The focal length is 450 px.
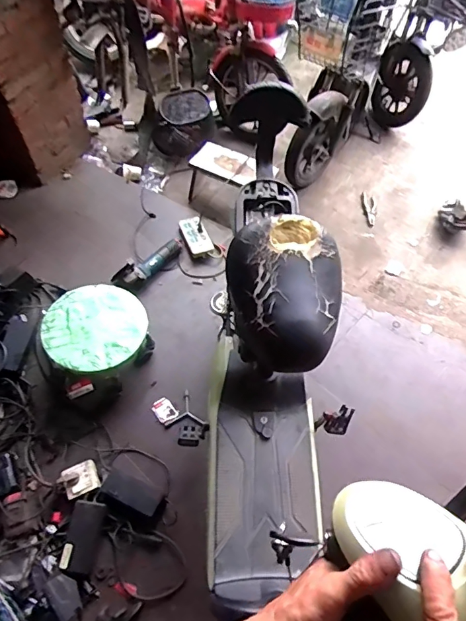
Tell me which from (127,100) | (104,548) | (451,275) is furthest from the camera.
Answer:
(127,100)

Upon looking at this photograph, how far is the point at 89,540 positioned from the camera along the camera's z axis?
3.846 ft

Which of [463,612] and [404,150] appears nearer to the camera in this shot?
[463,612]

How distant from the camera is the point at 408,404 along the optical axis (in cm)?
146.9

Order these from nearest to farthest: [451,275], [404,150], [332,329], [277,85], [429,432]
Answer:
[332,329] < [277,85] < [429,432] < [451,275] < [404,150]

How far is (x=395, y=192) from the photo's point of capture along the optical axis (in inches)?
80.60

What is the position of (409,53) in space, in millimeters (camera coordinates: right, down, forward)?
(818, -1184, 2111)

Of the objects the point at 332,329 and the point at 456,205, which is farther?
the point at 456,205

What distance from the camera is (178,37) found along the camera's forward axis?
1.94 meters

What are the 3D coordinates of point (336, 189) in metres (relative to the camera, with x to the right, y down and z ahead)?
(0.466, -0.540, 2.024)

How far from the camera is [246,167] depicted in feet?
5.97

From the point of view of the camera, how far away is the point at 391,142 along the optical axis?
2286 mm

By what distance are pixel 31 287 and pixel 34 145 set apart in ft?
1.86

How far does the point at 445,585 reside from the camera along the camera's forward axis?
0.984 feet

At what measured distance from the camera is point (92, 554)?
3.813 feet

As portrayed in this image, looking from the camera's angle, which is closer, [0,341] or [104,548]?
[104,548]

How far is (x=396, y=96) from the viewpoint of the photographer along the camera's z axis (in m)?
2.19

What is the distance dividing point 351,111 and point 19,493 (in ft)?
5.83

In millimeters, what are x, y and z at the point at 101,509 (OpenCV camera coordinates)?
(-353, 535, 1200)

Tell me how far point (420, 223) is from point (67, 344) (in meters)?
1.49

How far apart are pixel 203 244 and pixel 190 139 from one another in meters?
0.58

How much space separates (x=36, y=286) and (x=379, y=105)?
177.5 cm

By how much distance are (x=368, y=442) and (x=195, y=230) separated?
38.53 inches
